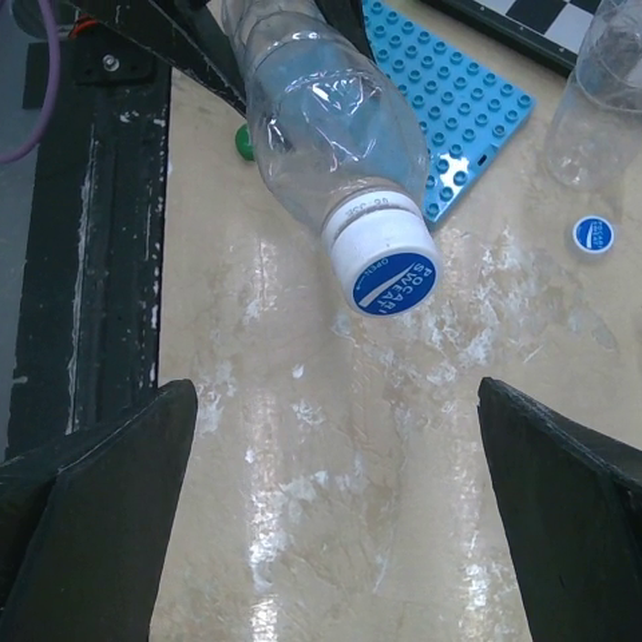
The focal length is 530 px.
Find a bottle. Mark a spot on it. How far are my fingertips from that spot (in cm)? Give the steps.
Where the fingertips would meet: pixel (335, 392), depth ≈ 14.9 cm
Bottle: pixel (340, 153), depth ≈ 15.6 cm
Forward = object depth - fingertip depth = 15.6 - 14.9 = 0.7 cm
Right of the fingertips ≈ 0.1 cm
Down from the fingertips ≈ -7.0 cm
Distance = √(forward² + right² + down²) = √(0.7² + 0.1² + (-7.0)²) = 7.0 cm
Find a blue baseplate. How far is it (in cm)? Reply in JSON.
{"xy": [468, 110], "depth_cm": 39.4}
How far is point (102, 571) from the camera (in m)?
0.09
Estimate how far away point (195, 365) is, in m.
0.40
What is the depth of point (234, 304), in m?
0.40
